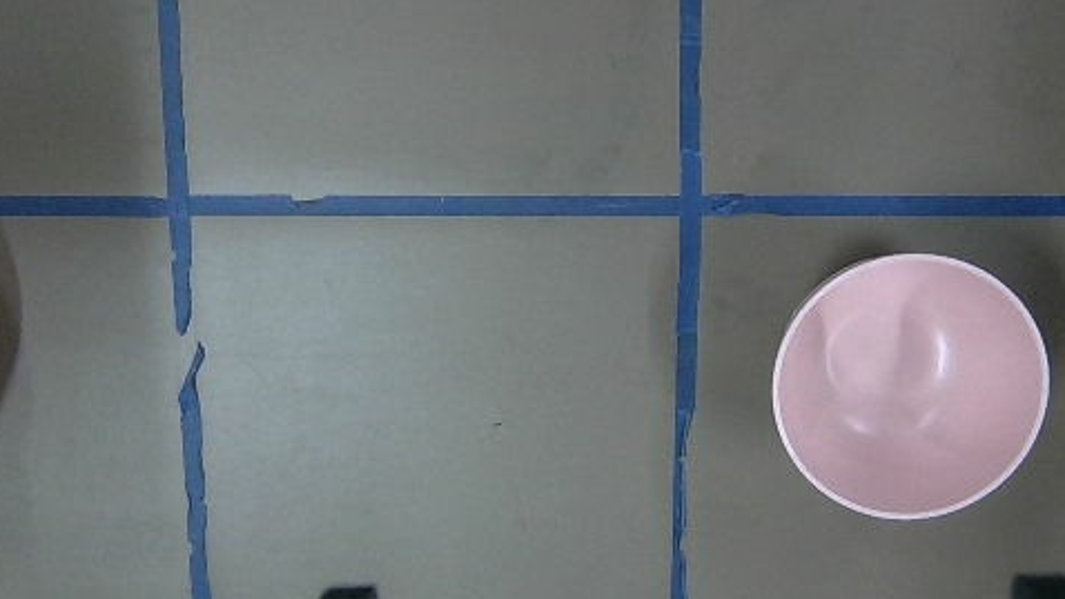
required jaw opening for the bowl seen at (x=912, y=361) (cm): 11.8
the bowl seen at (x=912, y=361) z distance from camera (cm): 50.0
